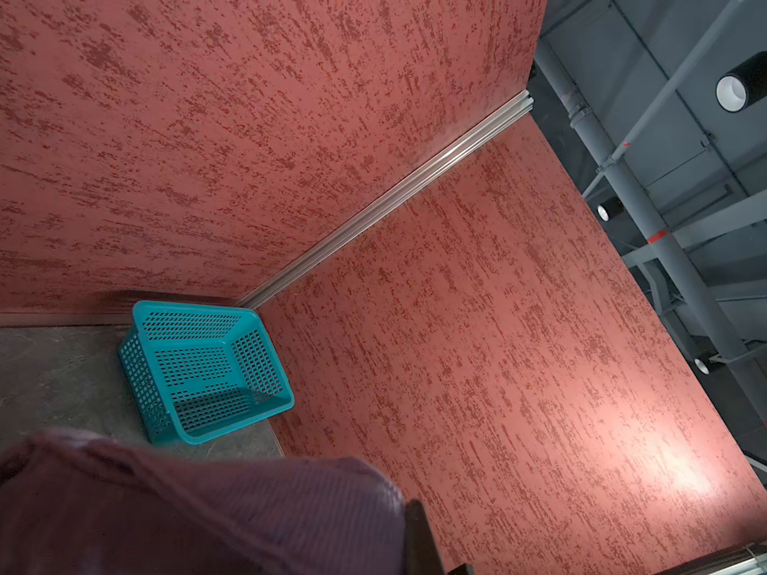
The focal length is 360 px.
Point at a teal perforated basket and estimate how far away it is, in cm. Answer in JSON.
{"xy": [208, 381], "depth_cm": 83.3}
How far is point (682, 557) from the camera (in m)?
0.76
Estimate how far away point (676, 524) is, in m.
0.76
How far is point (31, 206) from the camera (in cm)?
42.0
